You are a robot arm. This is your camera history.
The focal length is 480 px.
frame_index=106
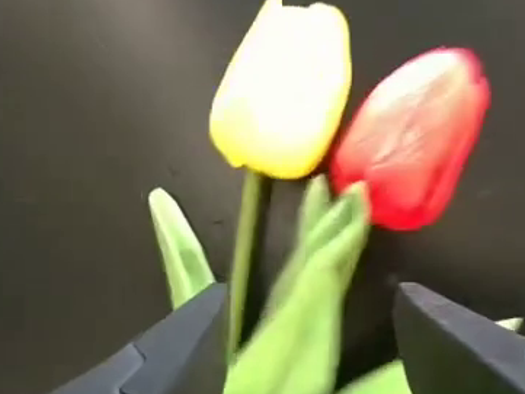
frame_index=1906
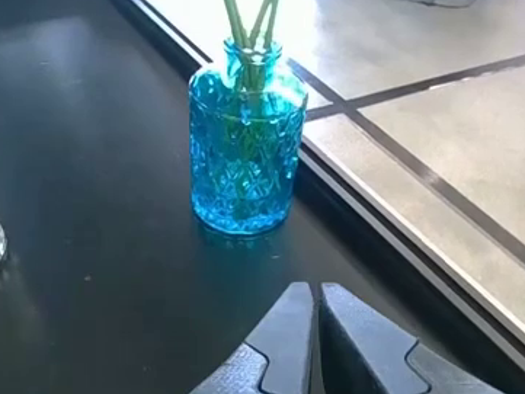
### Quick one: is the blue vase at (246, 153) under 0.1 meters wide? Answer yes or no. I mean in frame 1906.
Yes

